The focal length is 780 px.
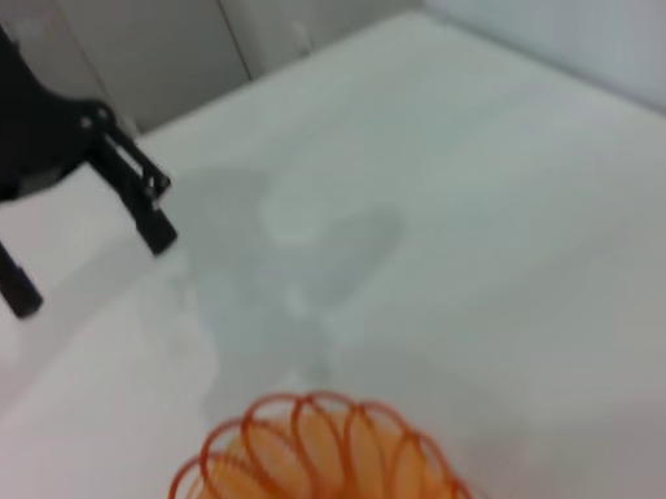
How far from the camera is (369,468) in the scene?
1.204 ft

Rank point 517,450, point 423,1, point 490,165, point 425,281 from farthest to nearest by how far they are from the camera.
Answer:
point 423,1, point 490,165, point 425,281, point 517,450

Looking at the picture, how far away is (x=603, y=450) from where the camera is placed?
0.385 m

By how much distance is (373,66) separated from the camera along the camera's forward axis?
2.528 ft

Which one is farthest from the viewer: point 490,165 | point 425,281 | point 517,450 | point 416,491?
point 490,165

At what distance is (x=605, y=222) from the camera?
0.511 metres

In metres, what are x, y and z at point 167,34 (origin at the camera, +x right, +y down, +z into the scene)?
(-0.374, -0.489, 1.816)

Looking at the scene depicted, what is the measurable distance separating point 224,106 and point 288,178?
0.555 ft

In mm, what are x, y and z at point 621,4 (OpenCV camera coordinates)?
(208, -177, 561)

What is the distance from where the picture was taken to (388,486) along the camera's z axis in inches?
14.11

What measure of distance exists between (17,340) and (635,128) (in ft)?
1.569

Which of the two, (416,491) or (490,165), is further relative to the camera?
(490,165)

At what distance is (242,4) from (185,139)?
104.0cm

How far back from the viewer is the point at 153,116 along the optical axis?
1.898 meters

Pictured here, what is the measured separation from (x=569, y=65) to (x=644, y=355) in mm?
316

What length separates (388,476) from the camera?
1.179ft

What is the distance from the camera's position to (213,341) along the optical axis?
0.523 meters

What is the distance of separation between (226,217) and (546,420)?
32.2 centimetres

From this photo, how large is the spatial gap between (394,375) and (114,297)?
0.239 metres

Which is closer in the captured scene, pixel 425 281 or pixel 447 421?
pixel 447 421

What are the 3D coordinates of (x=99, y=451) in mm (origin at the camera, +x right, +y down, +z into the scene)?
(-137, 119, 474)

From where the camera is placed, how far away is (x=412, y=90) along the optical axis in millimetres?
716
